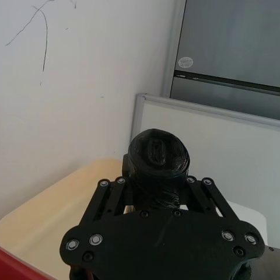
**Estimate the distance between the camera and the white partition at <250, 155>. I need it in millimetres. Reply in plain English.**
I'd say 748 millimetres.

**Estimate the distance between the camera and the round sticker at <186, 62>. I need it in millimetres. Reply in plain English.**
I'd say 1037 millimetres.

**Estimate the distance between the camera and the grey cabinet at <250, 41>. I need it in millimetres. Reply in plain English.**
I'd say 942 millimetres.

**Estimate the distance between the camera and pixel <5, 253>. I need it in millimetres. Reply in plain English.**
I'd say 341 millimetres.

